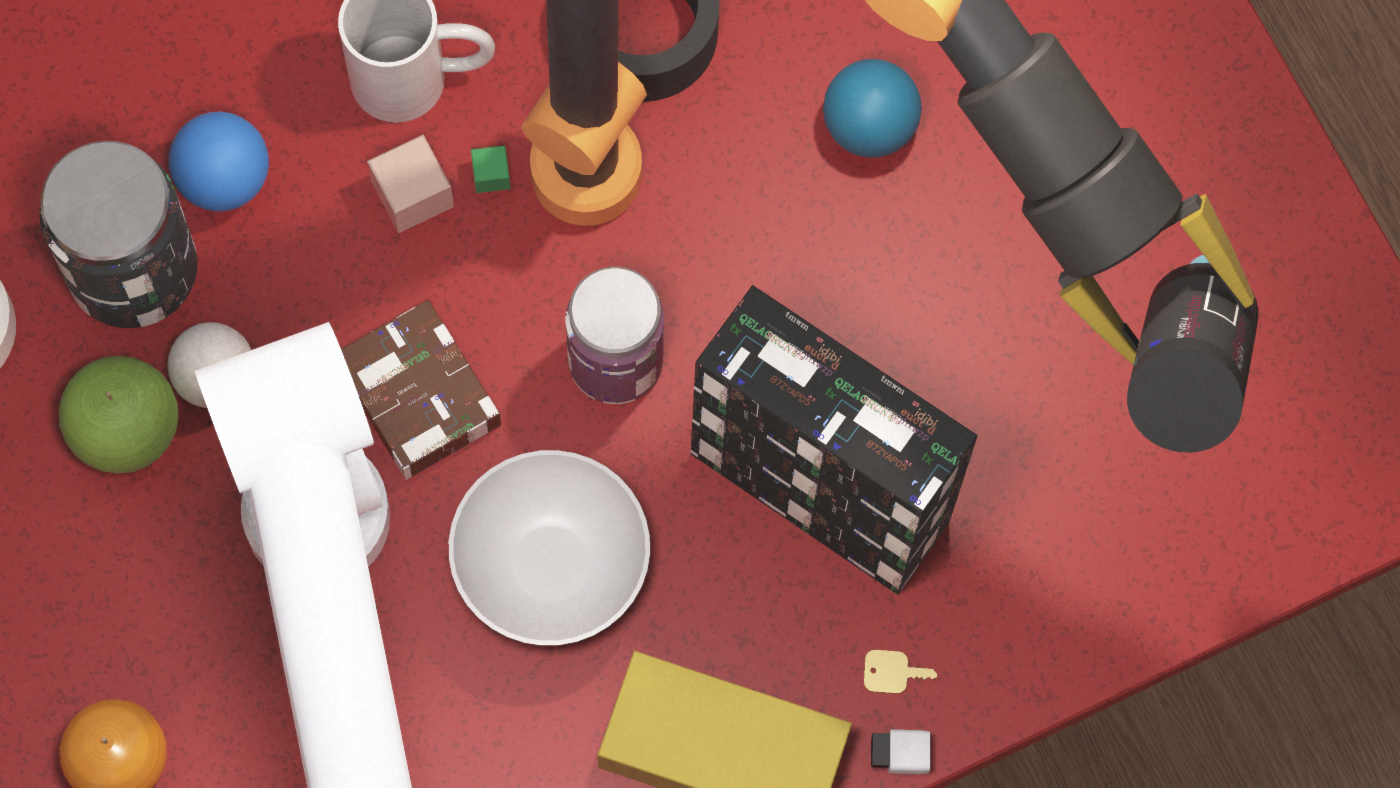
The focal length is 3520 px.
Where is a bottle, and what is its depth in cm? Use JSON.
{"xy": [1191, 361], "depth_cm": 193.7}
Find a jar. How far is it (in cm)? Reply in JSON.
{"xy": [615, 335], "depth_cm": 224.6}
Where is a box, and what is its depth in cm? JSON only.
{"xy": [827, 439], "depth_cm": 213.1}
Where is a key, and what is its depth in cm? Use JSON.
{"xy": [891, 672], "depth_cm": 229.4}
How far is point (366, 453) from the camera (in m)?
2.335
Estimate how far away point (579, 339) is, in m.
2.252
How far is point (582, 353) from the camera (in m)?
2.263
